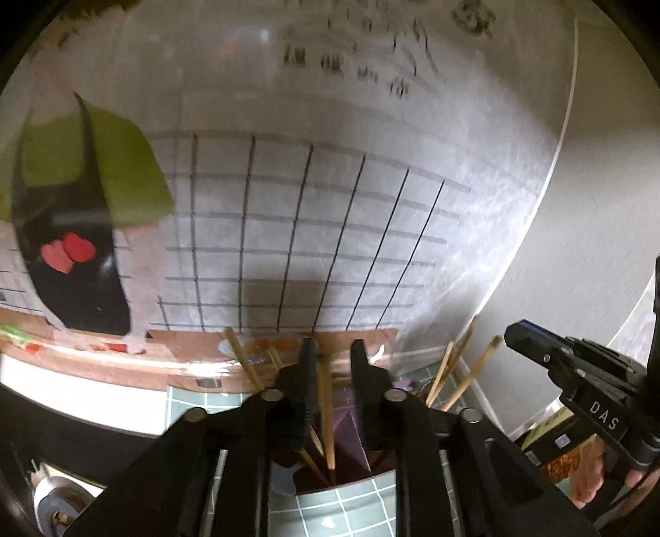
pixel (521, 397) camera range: 25.8 cm.
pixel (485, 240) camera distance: 26.5 cm.
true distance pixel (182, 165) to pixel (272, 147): 6.5 cm.
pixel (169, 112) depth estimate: 11.4 cm.
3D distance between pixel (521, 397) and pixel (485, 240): 23.2 cm.
